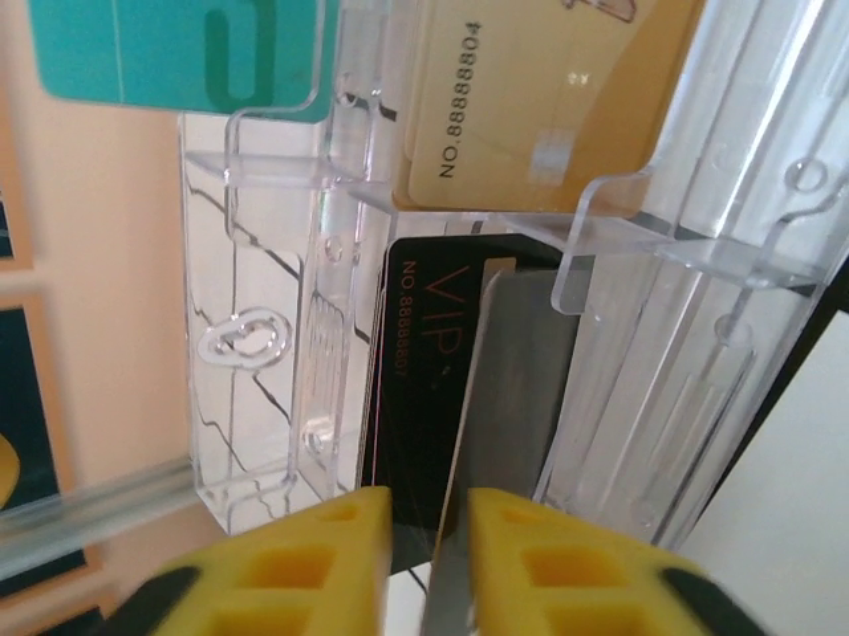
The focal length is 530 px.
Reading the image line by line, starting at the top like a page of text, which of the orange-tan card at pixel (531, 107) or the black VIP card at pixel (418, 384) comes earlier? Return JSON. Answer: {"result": "the orange-tan card"}
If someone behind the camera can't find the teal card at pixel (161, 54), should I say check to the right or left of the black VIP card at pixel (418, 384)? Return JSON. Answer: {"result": "left"}
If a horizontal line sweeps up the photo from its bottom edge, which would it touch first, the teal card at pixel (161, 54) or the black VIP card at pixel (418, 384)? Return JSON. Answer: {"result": "the black VIP card"}
